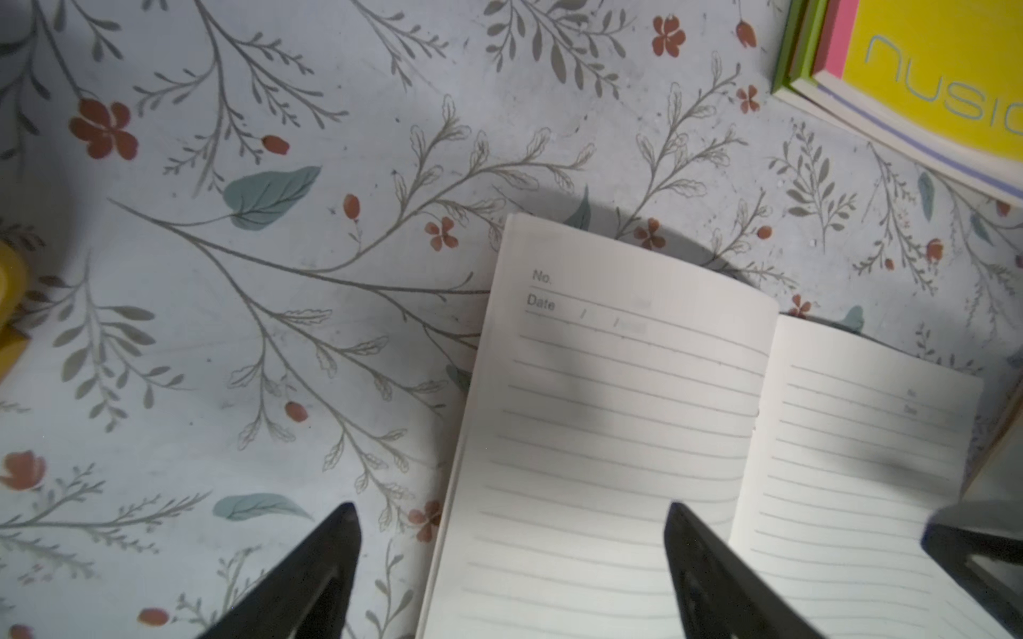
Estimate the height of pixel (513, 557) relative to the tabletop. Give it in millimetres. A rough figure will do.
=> about 18 mm
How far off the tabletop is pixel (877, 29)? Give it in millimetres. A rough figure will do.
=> about 23 mm
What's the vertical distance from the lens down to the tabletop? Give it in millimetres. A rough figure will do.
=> about 141 mm
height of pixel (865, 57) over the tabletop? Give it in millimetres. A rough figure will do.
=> about 22 mm
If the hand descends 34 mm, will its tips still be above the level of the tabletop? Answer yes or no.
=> yes
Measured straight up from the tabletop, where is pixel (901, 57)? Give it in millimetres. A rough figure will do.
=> about 22 mm
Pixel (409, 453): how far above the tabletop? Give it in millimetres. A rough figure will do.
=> about 0 mm
